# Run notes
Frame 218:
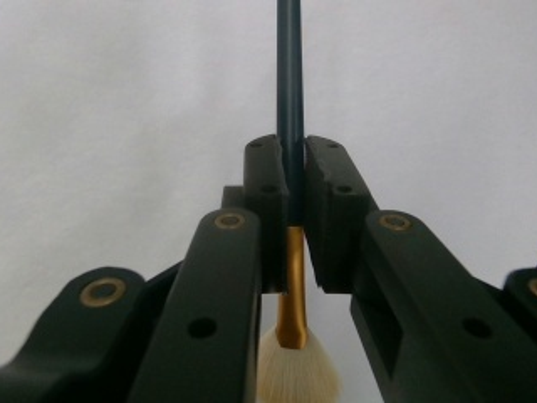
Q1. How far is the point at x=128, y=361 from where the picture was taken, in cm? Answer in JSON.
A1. {"estimate_cm": 5.7}

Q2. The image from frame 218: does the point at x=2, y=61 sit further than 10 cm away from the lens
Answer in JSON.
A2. {"estimate": true}

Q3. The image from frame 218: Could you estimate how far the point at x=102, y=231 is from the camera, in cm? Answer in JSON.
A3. {"estimate_cm": 15.2}

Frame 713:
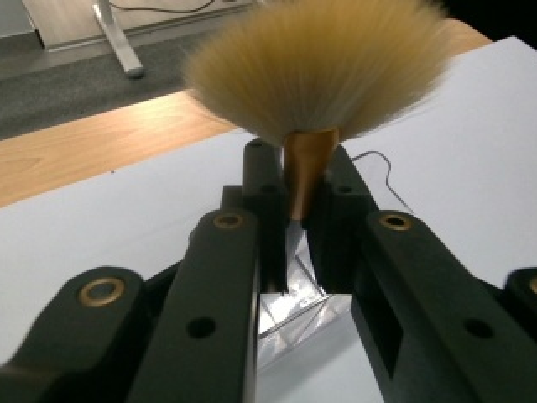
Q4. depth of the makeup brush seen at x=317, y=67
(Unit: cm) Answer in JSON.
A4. {"estimate_cm": 8.0}

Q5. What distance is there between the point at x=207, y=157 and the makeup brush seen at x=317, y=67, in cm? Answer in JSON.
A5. {"estimate_cm": 27.1}

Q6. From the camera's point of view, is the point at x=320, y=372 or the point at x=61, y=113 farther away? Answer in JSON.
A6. {"estimate": "point at x=61, y=113"}

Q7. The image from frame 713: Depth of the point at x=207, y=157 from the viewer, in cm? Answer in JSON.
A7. {"estimate_cm": 34.2}

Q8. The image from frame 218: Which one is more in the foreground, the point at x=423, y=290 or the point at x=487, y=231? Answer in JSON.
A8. {"estimate": "point at x=423, y=290"}

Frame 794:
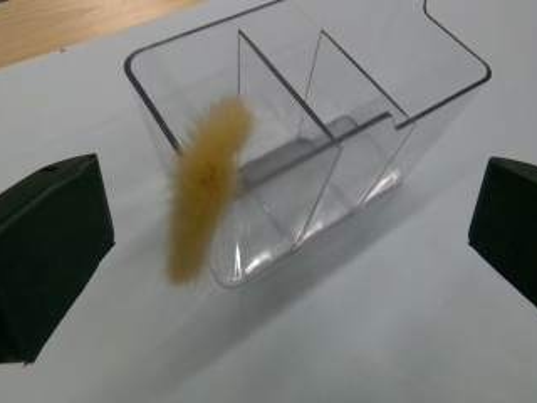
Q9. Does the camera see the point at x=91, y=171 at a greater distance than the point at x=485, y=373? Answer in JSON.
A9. {"estimate": false}

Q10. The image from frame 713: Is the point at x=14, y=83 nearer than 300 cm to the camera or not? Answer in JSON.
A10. {"estimate": true}

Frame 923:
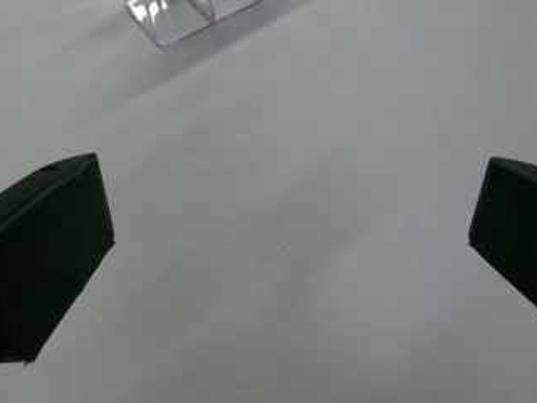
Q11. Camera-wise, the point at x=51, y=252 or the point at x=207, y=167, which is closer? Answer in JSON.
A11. {"estimate": "point at x=51, y=252"}

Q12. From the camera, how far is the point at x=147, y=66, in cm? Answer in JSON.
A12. {"estimate_cm": 24.5}

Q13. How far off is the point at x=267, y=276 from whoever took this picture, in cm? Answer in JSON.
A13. {"estimate_cm": 18.5}

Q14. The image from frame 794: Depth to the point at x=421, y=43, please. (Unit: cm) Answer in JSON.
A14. {"estimate_cm": 16.5}

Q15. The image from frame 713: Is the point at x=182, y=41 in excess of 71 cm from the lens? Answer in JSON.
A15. {"estimate": true}

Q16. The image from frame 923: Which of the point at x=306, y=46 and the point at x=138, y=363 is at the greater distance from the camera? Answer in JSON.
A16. {"estimate": "point at x=306, y=46"}

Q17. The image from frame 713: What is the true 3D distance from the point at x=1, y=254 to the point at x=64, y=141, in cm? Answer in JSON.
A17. {"estimate_cm": 13.7}

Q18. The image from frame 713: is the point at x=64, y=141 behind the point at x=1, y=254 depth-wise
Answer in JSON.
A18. {"estimate": true}

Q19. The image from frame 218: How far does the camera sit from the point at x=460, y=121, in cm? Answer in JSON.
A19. {"estimate_cm": 18.2}

